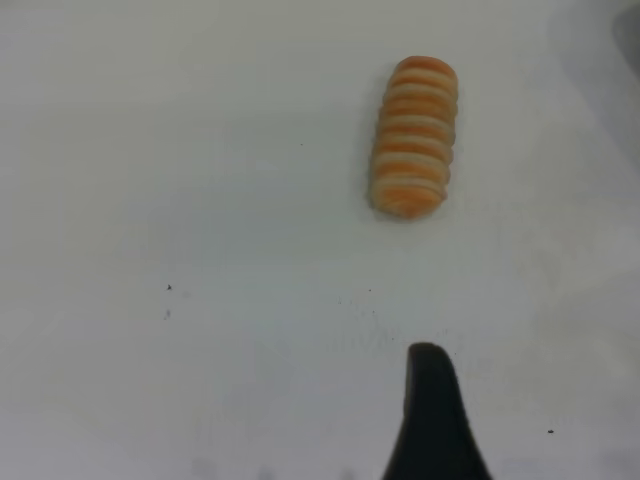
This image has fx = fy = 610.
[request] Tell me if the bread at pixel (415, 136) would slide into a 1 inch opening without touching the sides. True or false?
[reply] false
